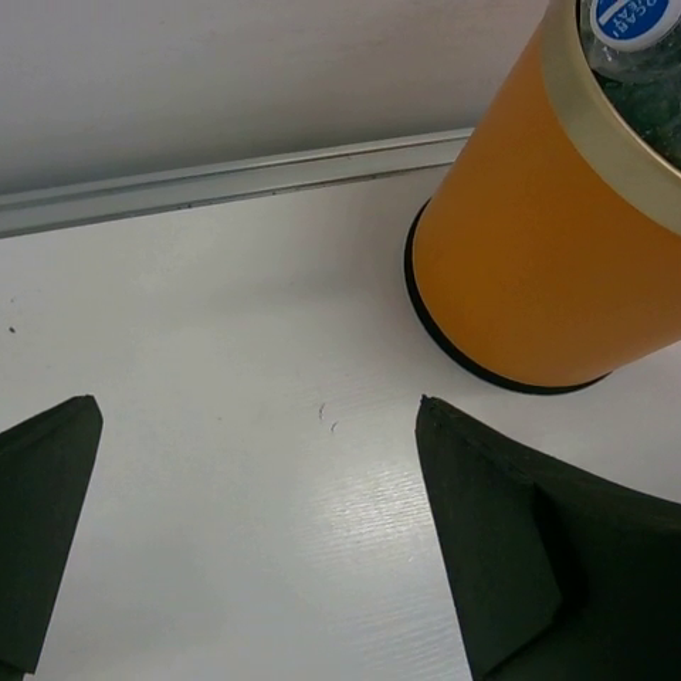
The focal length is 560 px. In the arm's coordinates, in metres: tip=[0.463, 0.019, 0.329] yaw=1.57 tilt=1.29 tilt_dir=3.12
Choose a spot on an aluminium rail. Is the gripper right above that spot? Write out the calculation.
Aluminium rail: pixel (175, 186)
Spot straight below the gripper: (248, 528)
Error right in the picture: about -0.075 m
Error up in the picture: about 0.322 m
Picture right, in the arm's axes = (cos(yaw), sin(yaw)) = (cos(1.57), sin(1.57)) = (0.001, 1.000)
Picture up, in the arm's axes = (-sin(yaw), cos(yaw)) = (-1.000, 0.001)
Move = error right * picture right + error up * picture up = -0.075 * (0.001, 1.000) + 0.322 * (-1.000, 0.001) = (-0.322, -0.075) m
New position = tip + move = (0.463, 0.019) + (-0.322, -0.075) = (0.141, -0.056) m
Distance to move = sqrt((-0.322)^2 + (-0.075)^2) = 0.331 m
Lined up (within 0.02 m)? 0.331 >= 0.02, so no
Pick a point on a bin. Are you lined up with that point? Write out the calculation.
Bin: pixel (528, 271)
Spot straight below the gripper: (248, 528)
Error right in the picture: about 0.189 m
Error up in the picture: about 0.151 m
Picture right, in the arm's axes = (cos(yaw), sin(yaw)) = (cos(1.57), sin(1.57)) = (0.001, 1.000)
Picture up, in the arm's axes = (-sin(yaw), cos(yaw)) = (-1.000, 0.001)
Move = error right * picture right + error up * picture up = 0.189 * (0.001, 1.000) + 0.151 * (-1.000, 0.001) = (-0.151, 0.189) m
New position = tip + move = (0.463, 0.019) + (-0.151, 0.189) = (0.312, 0.208) m
Distance to move = sqrt((-0.151)^2 + 0.189^2) = 0.242 m
Lined up (within 0.02 m)? 0.242 >= 0.02, so no
